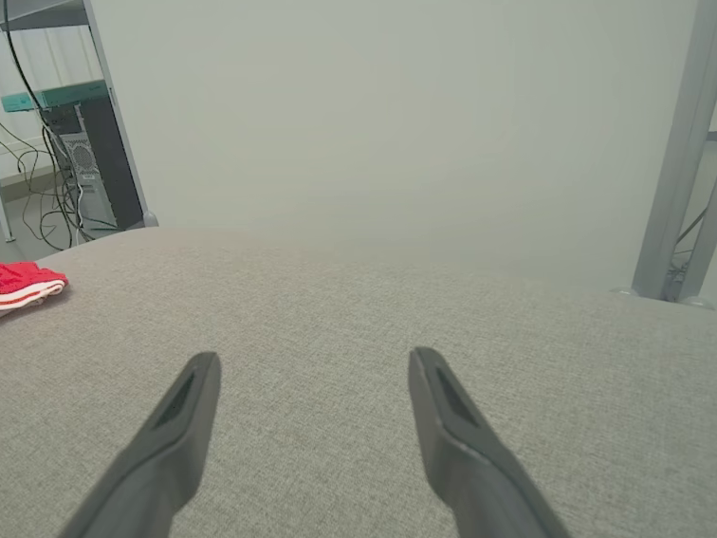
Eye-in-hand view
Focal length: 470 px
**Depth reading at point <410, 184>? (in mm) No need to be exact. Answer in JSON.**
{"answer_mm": 713}

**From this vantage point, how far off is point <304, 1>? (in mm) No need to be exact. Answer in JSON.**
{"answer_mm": 687}

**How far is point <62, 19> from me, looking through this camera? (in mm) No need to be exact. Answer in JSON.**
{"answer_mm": 1559}

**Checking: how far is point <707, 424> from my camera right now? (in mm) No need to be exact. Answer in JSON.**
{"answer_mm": 210}

